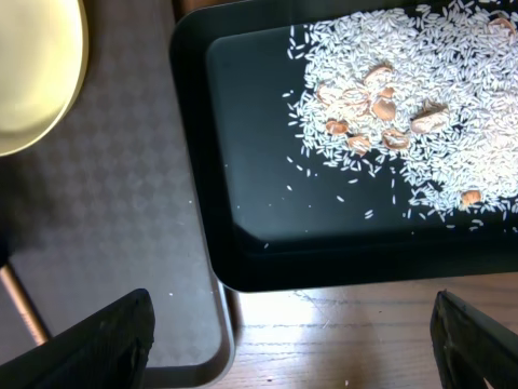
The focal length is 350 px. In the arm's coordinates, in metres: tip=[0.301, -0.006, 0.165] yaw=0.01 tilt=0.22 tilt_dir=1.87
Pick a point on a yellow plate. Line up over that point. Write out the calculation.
Yellow plate: at (16, 39)
Where the gripper would land: (304, 189)
Error right in the image ≈ -0.213 m
Error up in the image ≈ 0.108 m
Image right, in the arm's axes = (cos(yaw), sin(yaw)) = (cos(0.01), sin(0.01)) = (1.000, 0.010)
Image up, in the arm's axes = (-sin(yaw), cos(yaw)) = (-0.010, 1.000)
Move = error right × image right + error up × image up = -0.213 × (1.000, 0.010) + 0.108 × (-0.010, 1.000) = (-0.214, 0.106) m
Goal = tip + move = (0.301, -0.006) + (-0.214, 0.106) = (0.087, 0.100) m
Length of the move = √((-0.214)² + 0.106²) = 0.239 m
Already lined up (within 0.02 m)? 0.239 ≥ 0.02, so no
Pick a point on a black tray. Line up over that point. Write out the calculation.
Black tray: at (285, 244)
Where the gripper would land: (304, 189)
Error right in the image ≈ -0.014 m
Error up in the image ≈ -0.046 m
Image right, in the arm's axes = (cos(yaw), sin(yaw)) = (cos(0.01), sin(0.01)) = (1.000, 0.010)
Image up, in the arm's axes = (-sin(yaw), cos(yaw)) = (-0.010, 1.000)
Move = error right × image right + error up × image up = -0.014 × (1.000, 0.010) + (-0.046) × (-0.010, 1.000) = (-0.014, -0.046) m
Goal = tip + move = (0.301, -0.006) + (-0.014, -0.046) = (0.287, -0.052) m
Length of the move = √((-0.014)² + (-0.046)²) = 0.048 m
Already lined up (within 0.02 m)? 0.048 ≥ 0.02, so no
